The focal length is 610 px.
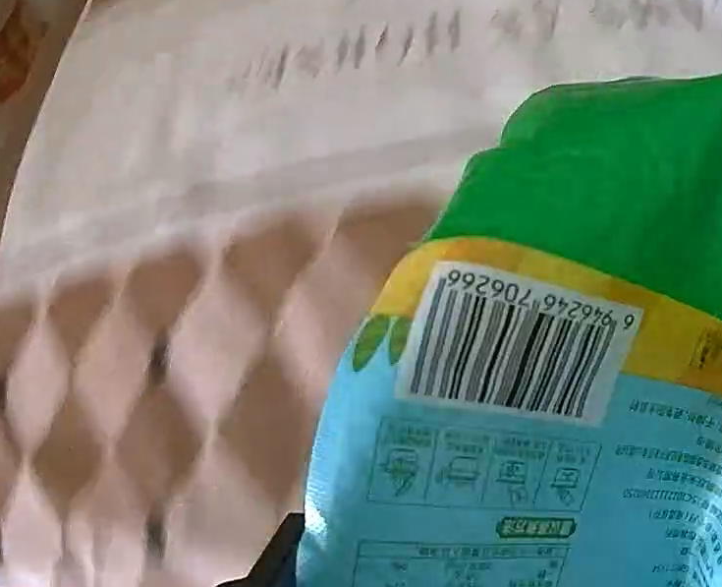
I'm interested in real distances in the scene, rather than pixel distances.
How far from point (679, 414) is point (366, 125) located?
11.80 inches

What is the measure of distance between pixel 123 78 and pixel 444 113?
27.8 cm

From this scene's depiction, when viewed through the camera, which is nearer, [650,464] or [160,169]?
[650,464]

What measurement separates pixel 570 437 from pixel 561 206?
0.098 feet

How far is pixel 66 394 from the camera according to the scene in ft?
1.106

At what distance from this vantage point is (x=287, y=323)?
30.7 centimetres

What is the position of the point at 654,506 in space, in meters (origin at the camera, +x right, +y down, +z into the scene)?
(0.041, 0.030, 0.074)

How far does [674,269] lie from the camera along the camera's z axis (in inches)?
2.71

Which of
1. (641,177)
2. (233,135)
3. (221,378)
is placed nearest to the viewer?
(641,177)

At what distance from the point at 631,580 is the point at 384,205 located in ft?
0.854

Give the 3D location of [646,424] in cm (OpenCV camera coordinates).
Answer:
(3.8, 1.7, 7.2)

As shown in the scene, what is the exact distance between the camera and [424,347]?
7.5cm

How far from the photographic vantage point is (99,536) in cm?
29.6

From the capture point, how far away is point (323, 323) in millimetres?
301

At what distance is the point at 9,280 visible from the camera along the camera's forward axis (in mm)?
395

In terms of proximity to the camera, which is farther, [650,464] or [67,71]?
[67,71]

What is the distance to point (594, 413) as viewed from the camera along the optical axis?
0.073 metres

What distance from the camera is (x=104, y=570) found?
28.8cm

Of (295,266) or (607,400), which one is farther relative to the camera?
(295,266)

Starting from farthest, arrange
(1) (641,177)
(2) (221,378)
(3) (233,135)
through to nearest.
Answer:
(3) (233,135) → (2) (221,378) → (1) (641,177)

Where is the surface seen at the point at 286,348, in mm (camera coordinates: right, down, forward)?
(-38, 27, 302)

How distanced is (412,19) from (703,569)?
378mm

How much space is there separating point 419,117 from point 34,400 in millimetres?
293
